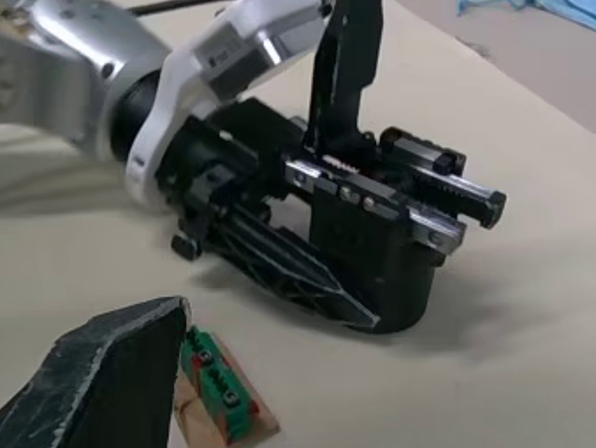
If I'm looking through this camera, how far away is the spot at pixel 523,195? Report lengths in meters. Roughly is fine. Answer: 0.36 meters, roughly.
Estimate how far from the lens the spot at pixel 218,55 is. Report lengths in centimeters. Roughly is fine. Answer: Approximately 26 centimeters.
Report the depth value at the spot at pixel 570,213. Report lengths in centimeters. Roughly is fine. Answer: Its depth is about 35 centimeters.
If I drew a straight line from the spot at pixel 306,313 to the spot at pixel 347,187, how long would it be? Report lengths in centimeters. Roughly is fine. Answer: That's roughly 6 centimeters.
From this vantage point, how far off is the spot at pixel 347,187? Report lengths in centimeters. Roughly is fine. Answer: Roughly 24 centimeters from the viewpoint.
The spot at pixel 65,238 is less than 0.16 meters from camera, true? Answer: No.
